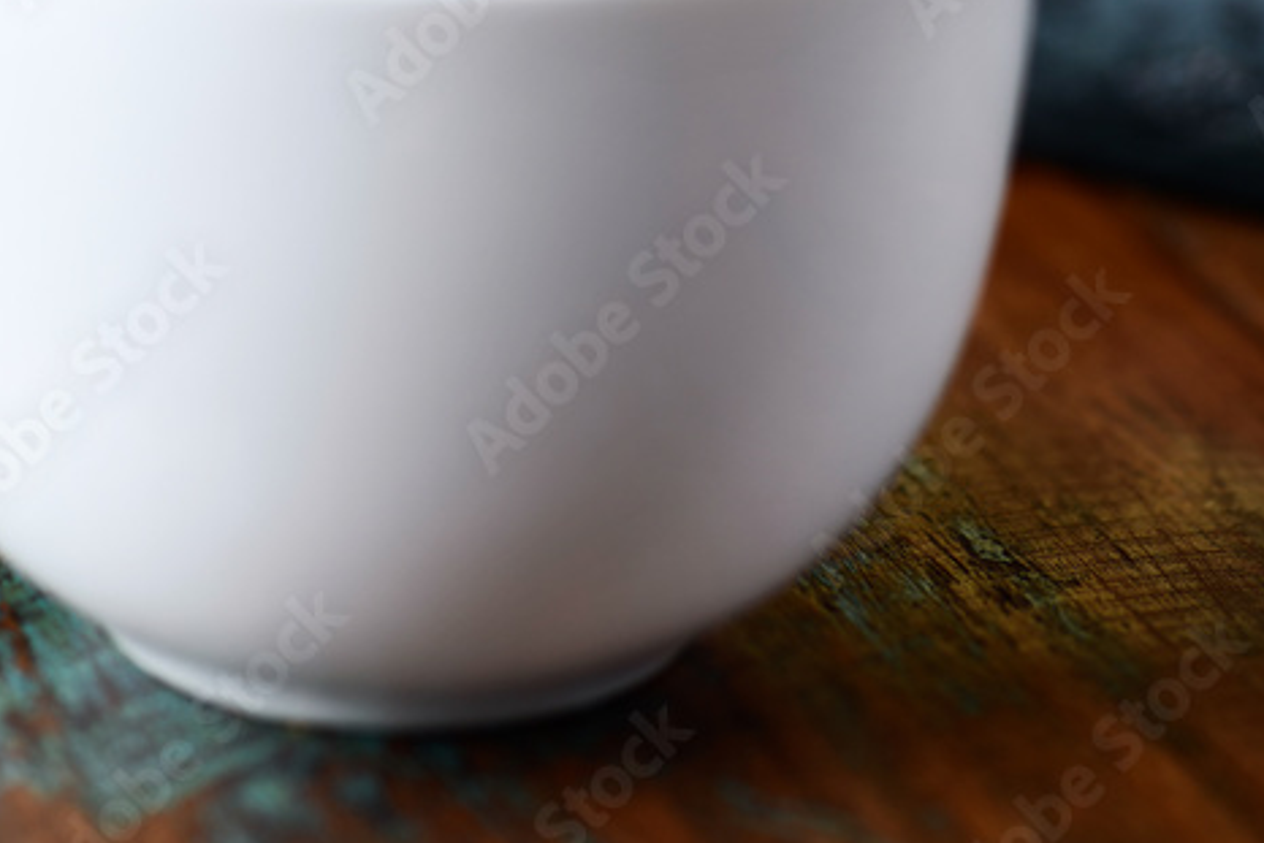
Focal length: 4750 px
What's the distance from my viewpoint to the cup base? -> 32.0 cm from the camera.
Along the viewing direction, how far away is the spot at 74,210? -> Maybe 29.7 cm.
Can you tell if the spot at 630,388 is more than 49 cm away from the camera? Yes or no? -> no
